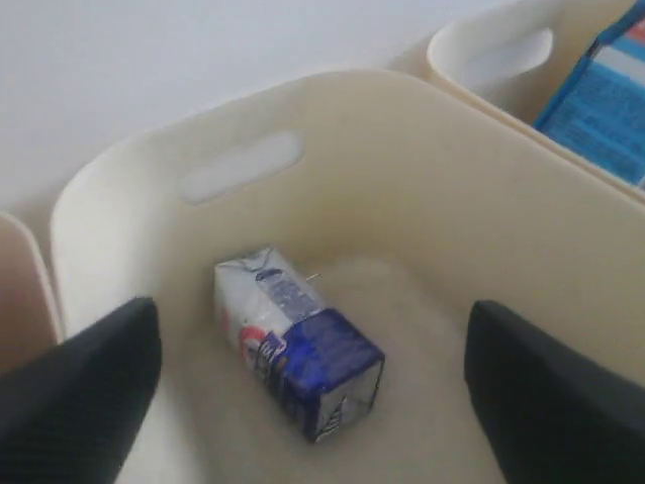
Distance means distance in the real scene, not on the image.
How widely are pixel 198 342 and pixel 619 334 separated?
0.733 feet

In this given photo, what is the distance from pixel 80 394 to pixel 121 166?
0.570ft

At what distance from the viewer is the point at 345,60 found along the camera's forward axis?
25.8 centimetres

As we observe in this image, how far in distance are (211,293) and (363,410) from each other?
0.356 ft

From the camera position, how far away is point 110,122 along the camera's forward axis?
8.70 inches

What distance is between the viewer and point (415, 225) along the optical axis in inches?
11.17

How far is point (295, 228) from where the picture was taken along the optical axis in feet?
1.008

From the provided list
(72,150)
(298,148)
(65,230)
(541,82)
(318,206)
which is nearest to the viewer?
(65,230)

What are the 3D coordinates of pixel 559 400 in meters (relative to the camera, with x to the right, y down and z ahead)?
(0.035, 0.023, 0.075)

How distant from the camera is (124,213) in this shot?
229mm

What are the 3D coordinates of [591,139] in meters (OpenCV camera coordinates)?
(0.144, -0.055, 0.267)

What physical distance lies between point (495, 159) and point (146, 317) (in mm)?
161

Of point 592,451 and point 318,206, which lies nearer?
point 592,451

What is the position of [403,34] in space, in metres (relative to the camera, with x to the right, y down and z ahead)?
(0.044, -0.112, 0.265)

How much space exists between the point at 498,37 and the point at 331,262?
173 millimetres

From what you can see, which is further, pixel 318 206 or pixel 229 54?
pixel 318 206

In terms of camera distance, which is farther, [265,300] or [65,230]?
[265,300]

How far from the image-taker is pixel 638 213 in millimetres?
168

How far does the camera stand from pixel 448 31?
274 mm

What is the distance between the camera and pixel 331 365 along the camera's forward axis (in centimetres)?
24.1

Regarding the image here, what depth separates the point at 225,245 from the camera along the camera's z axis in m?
0.286

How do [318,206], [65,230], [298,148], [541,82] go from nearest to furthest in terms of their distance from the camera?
[65,230] < [298,148] < [318,206] < [541,82]

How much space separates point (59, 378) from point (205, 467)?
20.5 cm
